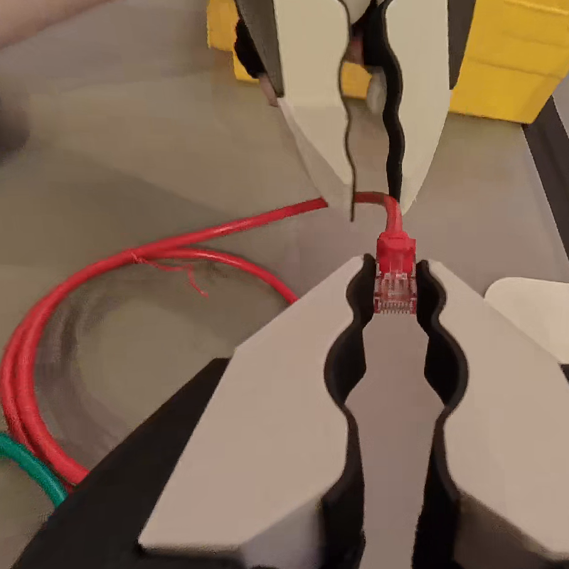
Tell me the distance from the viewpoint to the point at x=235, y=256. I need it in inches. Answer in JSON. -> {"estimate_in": 12.7}
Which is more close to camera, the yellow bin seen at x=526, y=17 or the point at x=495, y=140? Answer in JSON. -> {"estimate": "yellow bin seen at x=526, y=17"}
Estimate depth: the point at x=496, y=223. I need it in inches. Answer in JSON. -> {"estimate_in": 14.1}
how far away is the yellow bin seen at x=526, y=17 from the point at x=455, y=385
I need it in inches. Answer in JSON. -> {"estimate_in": 14.8}
